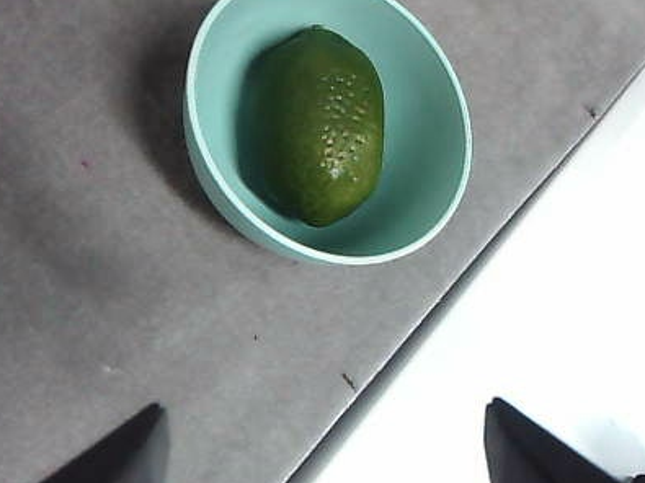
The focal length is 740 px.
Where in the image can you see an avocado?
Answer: (314, 123)
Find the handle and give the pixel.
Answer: Handle not found.
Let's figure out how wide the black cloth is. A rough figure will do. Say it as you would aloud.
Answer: Black cloth not visible.
